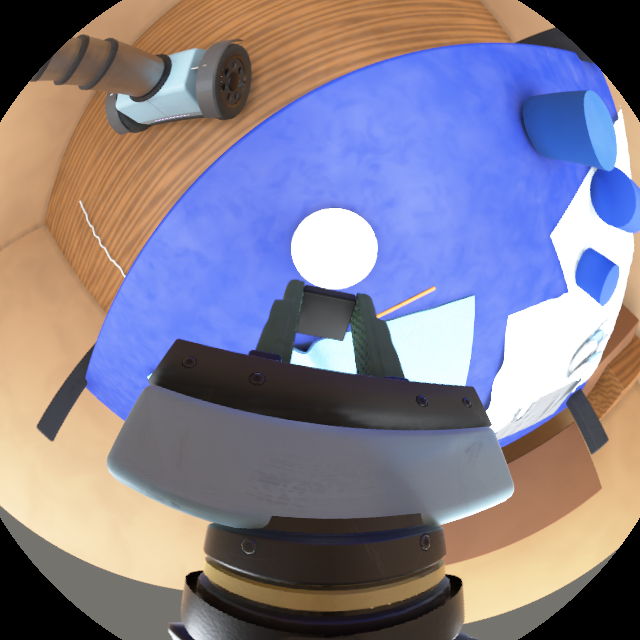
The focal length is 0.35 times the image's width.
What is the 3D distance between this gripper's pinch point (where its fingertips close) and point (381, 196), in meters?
0.153

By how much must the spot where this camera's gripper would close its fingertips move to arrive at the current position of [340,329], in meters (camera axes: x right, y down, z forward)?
(0.008, 0.020, 0.002)

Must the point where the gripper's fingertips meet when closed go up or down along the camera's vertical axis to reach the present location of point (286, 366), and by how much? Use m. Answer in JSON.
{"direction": "down", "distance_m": 0.028}

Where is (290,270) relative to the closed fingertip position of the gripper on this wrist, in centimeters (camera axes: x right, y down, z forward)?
(-4.2, -4.8, 12.5)

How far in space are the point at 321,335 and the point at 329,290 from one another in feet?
0.108

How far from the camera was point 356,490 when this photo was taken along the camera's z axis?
1.50 inches

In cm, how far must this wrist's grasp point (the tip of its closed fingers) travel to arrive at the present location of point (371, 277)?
14.5

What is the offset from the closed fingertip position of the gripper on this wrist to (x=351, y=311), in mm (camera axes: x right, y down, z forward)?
(15, 8, -7)

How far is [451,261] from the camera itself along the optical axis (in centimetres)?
25.7

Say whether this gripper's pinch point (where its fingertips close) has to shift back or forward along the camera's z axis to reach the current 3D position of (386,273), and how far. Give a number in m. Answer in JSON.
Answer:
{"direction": "forward", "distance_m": 0.122}

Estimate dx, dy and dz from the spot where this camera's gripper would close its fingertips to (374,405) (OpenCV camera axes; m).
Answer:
(0.010, 0.038, -0.093)

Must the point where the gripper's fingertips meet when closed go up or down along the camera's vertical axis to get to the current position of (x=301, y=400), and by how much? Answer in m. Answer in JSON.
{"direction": "down", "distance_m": 0.035}

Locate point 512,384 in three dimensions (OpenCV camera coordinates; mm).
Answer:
(478, 160, 404)

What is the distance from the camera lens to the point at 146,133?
24.68 inches

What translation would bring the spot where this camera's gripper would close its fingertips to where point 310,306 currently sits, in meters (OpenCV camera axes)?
(-0.012, 0.005, -0.008)

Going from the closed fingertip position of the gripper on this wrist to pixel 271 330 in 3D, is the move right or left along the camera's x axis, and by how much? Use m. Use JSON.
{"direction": "left", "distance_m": 0.026}

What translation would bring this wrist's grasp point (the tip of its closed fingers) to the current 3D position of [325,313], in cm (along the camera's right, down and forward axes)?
(-0.2, 1.0, -0.5)

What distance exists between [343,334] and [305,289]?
4.2 cm

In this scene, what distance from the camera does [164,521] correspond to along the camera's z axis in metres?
0.910

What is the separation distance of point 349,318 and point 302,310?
0.031 metres
